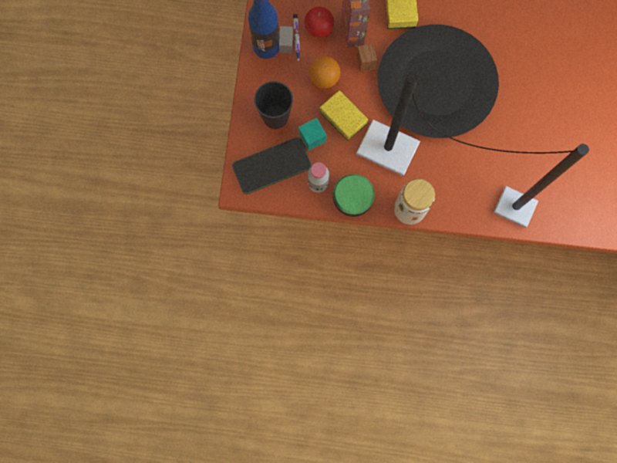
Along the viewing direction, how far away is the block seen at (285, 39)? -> Roughly 5.3 feet.
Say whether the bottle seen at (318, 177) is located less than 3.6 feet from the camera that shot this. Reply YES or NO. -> NO.
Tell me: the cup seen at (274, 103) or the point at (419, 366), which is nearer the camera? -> The cup seen at (274, 103).
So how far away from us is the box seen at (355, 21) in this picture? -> Roughly 5.0 feet.
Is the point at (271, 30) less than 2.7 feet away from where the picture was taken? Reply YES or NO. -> NO.
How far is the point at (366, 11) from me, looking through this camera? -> Roughly 4.9 feet.
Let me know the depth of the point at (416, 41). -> Roughly 5.3 feet.
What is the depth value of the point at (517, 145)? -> Roughly 5.2 feet.
